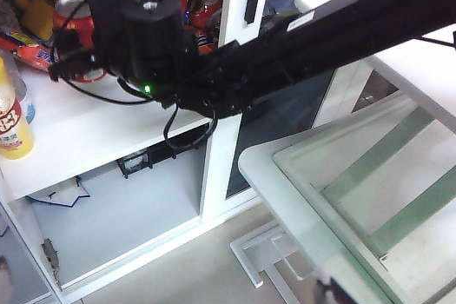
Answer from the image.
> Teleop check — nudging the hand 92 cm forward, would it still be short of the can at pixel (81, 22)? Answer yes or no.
No
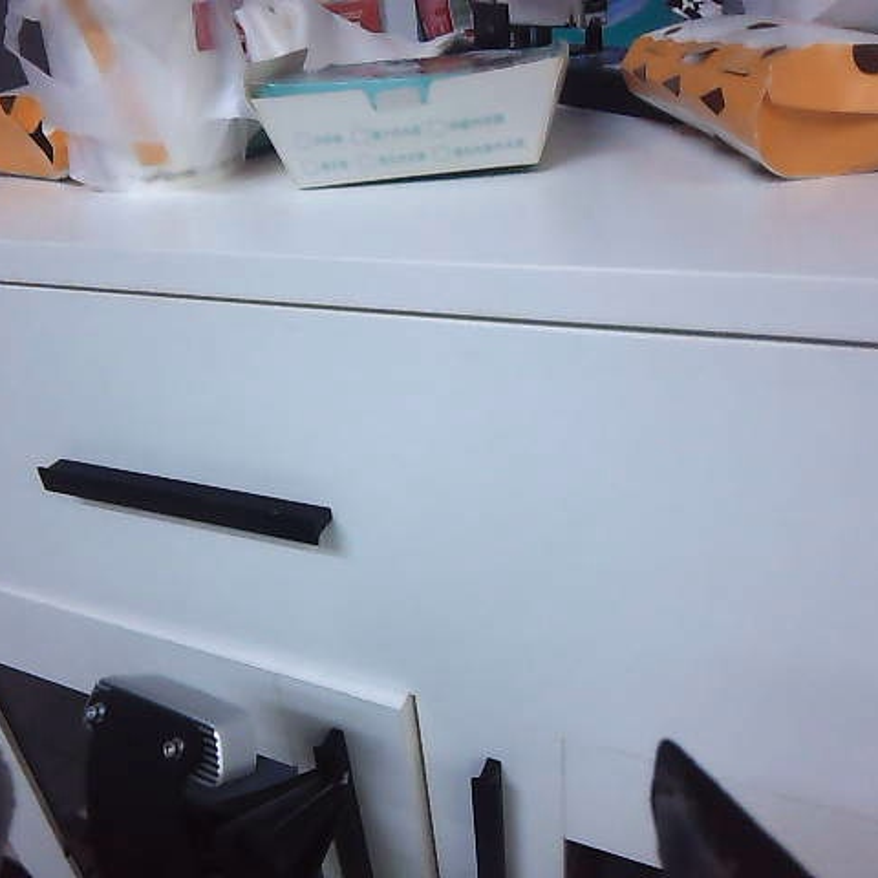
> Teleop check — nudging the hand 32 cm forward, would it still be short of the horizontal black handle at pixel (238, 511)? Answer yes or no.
No
